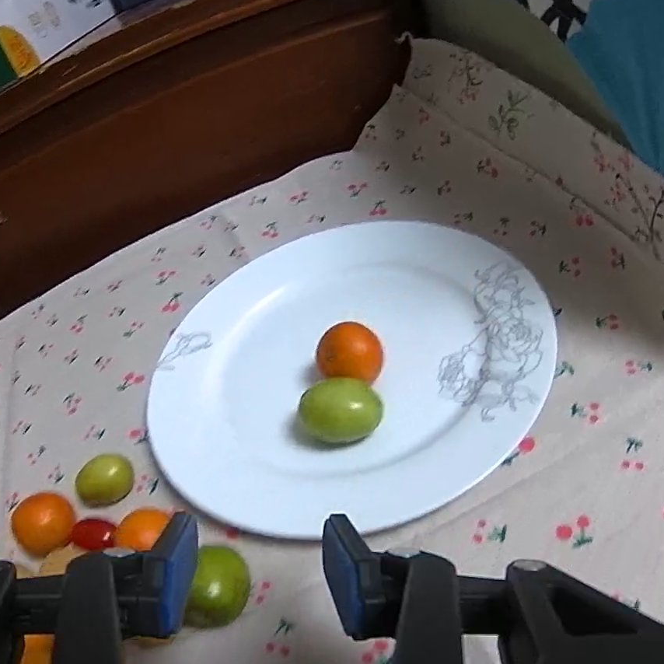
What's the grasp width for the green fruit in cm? I'd put it at 3.7 cm.
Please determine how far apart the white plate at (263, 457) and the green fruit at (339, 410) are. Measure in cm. Just about 4.4 cm.
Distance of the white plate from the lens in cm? It's 26.2 cm away.
